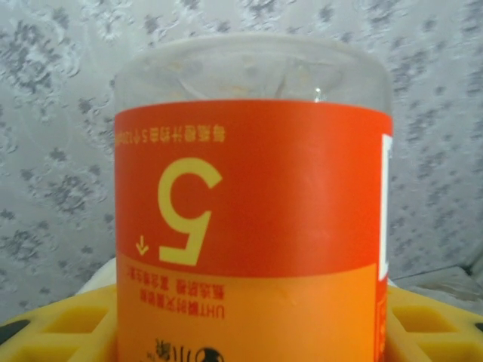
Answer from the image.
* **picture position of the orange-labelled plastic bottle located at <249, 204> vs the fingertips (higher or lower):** higher
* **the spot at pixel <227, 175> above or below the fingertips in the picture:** above
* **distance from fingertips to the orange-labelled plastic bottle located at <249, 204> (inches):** 2
